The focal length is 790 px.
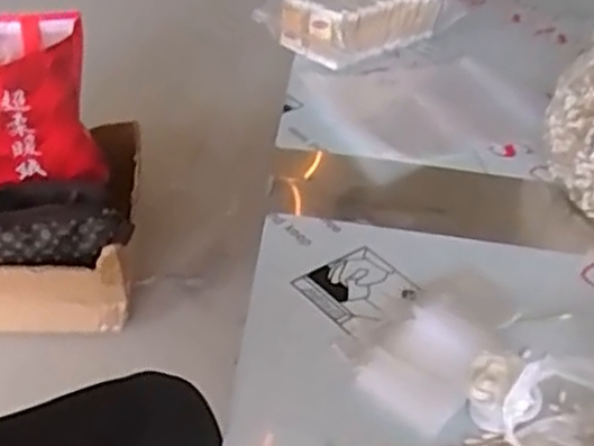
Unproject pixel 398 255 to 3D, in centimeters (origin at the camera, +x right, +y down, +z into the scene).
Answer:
(9.1, 2.9, 71.9)

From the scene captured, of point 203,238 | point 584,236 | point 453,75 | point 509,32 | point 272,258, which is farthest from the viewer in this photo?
point 203,238

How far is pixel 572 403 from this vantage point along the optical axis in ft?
1.942

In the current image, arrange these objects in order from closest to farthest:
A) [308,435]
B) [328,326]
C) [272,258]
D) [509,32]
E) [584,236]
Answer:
[308,435]
[328,326]
[272,258]
[584,236]
[509,32]

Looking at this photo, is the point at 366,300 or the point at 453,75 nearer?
the point at 366,300

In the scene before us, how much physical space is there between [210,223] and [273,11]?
1.674 feet

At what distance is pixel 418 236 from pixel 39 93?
0.633 metres

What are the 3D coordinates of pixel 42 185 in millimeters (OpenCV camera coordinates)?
(-379, -55, 1168)

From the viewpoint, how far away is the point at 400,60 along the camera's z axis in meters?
1.044

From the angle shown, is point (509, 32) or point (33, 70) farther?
point (509, 32)

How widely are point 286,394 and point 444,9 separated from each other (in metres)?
0.720

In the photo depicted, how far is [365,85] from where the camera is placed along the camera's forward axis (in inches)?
37.92

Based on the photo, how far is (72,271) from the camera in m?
1.119

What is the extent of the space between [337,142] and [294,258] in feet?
0.688

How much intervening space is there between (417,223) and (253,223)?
2.179 ft

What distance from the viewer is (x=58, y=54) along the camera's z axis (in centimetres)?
118.0

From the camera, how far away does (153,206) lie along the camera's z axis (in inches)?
59.65

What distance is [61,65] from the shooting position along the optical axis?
1.183 m

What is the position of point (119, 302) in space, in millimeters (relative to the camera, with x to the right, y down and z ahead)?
(-265, 119, 1175)

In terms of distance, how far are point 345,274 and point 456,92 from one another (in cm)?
43.5

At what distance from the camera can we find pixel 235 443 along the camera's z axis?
21.52 inches

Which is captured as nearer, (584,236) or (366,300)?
(366,300)

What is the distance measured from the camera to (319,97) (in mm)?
941
